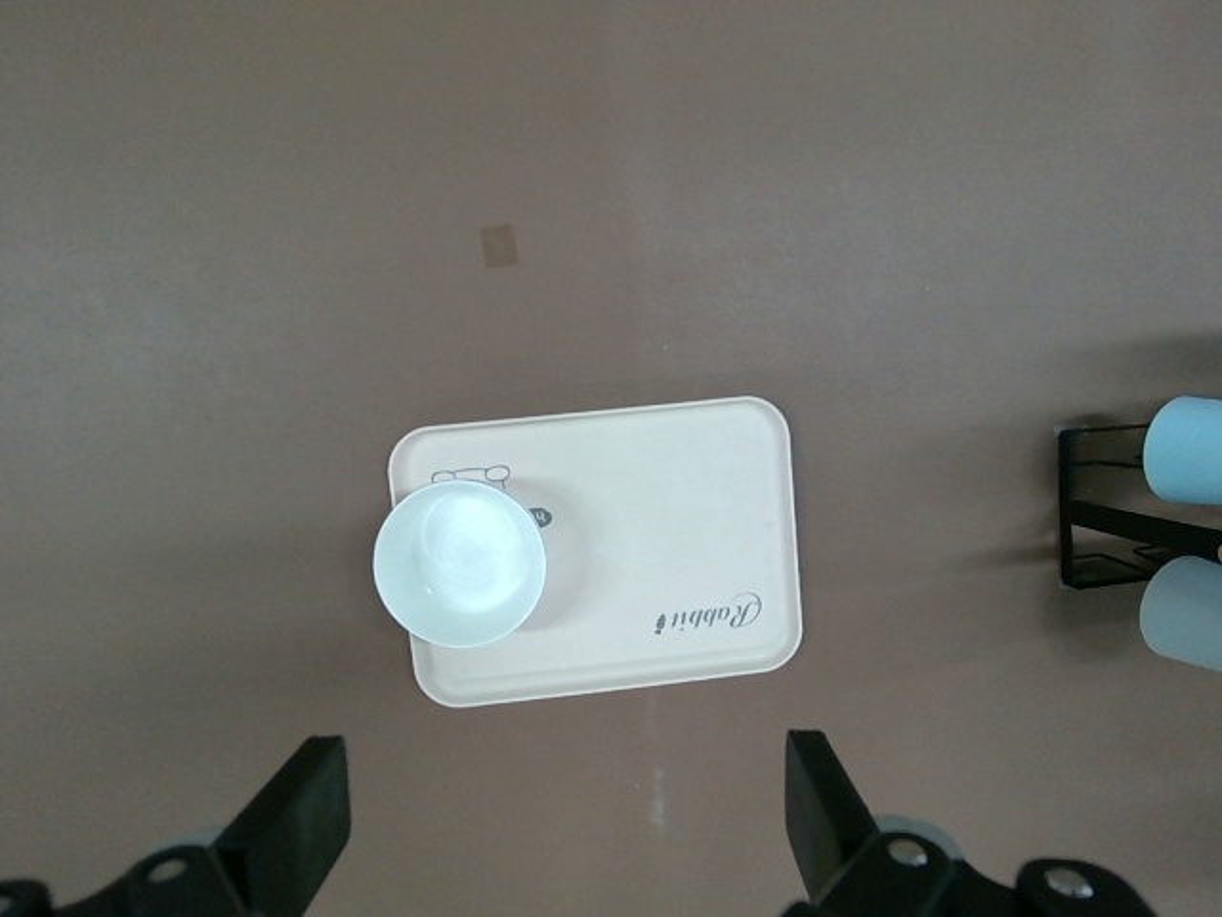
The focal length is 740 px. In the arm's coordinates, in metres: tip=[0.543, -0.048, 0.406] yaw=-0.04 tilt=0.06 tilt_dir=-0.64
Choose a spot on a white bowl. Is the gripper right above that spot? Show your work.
White bowl: at (461, 562)
Going straight down, the gripper lands at: (575, 481)
Offset right in the picture ≈ -0.088 m
Offset up in the picture ≈ -0.056 m
Picture right, in the arm's axes = (cos(yaw), sin(yaw)) = (cos(-0.04), sin(-0.04)) = (0.999, -0.040)
Picture up, in the arm's axes = (-sin(yaw), cos(yaw)) = (0.040, 0.999)
Move = offset right × picture right + offset up × picture up = -0.088 × (0.999, -0.040) + (-0.056) × (0.040, 0.999) = (-0.090, -0.052) m
Target = tip + move = (0.543, -0.048) + (-0.090, -0.052) = (0.453, -0.100) m
Distance to move = √((-0.090)² + (-0.052)²) = 0.104 m
Lined up (within 0.02 m)? 0.104 ≥ 0.02, so no
